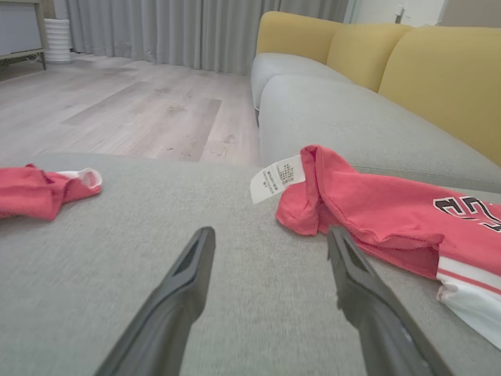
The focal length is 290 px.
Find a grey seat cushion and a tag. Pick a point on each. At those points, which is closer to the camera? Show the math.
Grey seat cushion: at (328, 113), depth ≈ 79.0 cm
Tag: at (283, 173), depth ≈ 25.5 cm
Comparison: 25.5 < 79.0
Closer: tag
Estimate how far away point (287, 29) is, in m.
2.444
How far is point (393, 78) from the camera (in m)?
1.381
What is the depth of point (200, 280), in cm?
8.3
